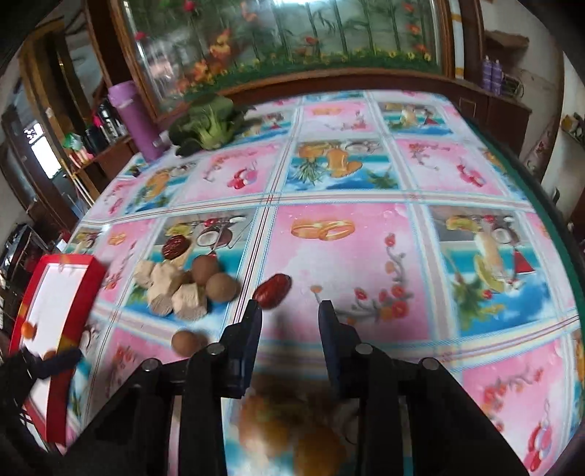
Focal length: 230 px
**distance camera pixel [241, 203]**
Close to 9.3 inches.

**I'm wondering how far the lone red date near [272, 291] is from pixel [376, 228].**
I'd say 4.0 inches.

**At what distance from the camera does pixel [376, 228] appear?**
About 7.1 inches.

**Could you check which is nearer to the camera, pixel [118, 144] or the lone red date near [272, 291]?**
Should be the lone red date near [272, 291].

